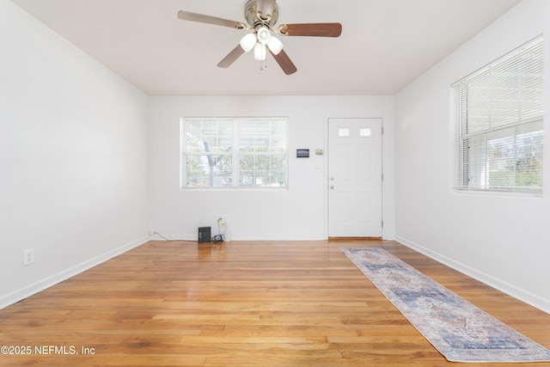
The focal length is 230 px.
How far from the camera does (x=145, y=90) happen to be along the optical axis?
392cm

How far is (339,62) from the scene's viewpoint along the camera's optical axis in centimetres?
295

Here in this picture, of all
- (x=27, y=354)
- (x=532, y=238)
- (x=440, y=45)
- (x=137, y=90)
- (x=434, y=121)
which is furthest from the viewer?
(x=137, y=90)

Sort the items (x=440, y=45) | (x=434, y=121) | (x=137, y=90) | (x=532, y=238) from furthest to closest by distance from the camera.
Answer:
(x=137, y=90), (x=434, y=121), (x=440, y=45), (x=532, y=238)

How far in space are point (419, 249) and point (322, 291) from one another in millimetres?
2072

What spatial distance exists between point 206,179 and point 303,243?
2099 millimetres

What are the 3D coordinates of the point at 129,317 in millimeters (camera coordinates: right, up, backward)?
(-1111, -1023, -1758)

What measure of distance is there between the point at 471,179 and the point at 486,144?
0.42 meters

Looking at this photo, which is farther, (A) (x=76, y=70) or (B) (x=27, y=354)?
(A) (x=76, y=70)

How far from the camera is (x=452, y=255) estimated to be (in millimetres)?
2779

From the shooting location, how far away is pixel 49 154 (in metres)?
2.31

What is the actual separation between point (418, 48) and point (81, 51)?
12.9 feet

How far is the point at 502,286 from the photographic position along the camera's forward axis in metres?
2.15

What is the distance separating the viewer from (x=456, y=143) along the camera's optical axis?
2.82 m

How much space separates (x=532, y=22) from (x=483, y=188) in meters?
1.51

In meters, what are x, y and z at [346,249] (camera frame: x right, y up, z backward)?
(1.10, -1.01, -3.53)

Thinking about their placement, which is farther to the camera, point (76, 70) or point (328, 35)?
point (76, 70)

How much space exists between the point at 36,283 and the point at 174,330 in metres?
1.63

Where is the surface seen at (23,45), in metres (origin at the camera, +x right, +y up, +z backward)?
(-2.27, 1.25, -2.08)

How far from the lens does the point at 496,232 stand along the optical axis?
2.24 m

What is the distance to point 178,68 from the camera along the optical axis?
312 centimetres

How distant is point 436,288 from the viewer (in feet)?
7.22

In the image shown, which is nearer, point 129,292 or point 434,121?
point 129,292
